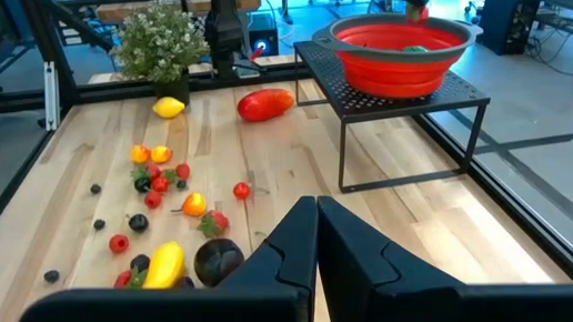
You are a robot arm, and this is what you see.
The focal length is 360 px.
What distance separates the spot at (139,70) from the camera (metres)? Estimated at 0.676 metres.
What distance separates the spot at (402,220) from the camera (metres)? Estimated at 0.501 metres.
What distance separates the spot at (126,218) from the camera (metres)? Estimated at 0.520 metres.
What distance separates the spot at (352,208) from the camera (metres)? Estimated at 0.523 metres.
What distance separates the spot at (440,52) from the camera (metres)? Estimated at 0.419 metres.
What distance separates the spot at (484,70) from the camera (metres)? Estimated at 2.953 metres.
